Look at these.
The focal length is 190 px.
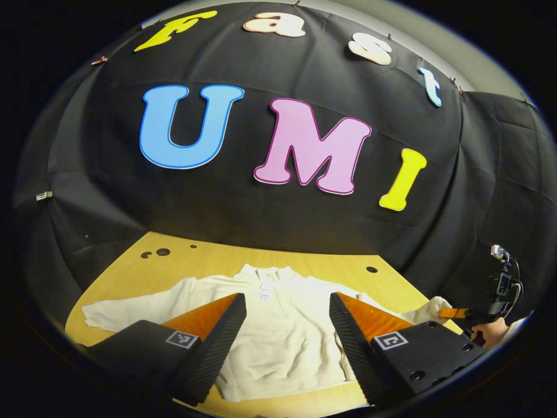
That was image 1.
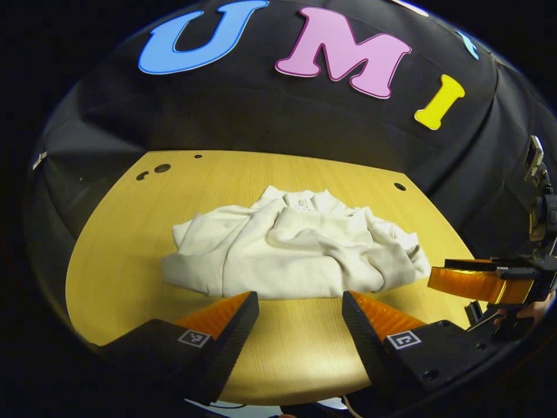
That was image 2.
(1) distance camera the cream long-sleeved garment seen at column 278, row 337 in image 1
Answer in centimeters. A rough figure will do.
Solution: 31 centimeters
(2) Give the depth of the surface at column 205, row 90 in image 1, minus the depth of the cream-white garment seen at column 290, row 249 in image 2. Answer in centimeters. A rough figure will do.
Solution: 11 centimeters
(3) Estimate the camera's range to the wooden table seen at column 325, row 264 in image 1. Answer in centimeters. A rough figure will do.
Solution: 67 centimeters
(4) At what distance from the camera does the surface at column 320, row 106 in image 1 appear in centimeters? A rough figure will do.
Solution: 49 centimeters
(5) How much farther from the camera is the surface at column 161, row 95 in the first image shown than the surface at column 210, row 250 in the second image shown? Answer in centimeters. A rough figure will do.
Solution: 9 centimeters
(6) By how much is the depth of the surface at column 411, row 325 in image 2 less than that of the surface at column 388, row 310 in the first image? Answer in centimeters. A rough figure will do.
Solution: 35 centimeters
